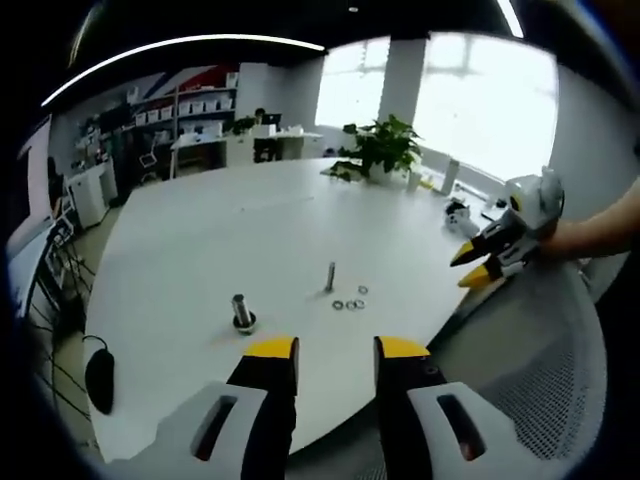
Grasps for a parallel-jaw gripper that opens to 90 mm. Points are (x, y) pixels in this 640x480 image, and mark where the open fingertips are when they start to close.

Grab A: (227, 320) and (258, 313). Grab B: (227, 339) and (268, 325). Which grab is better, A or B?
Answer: A

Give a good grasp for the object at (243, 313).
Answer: [[229, 323], [253, 304]]

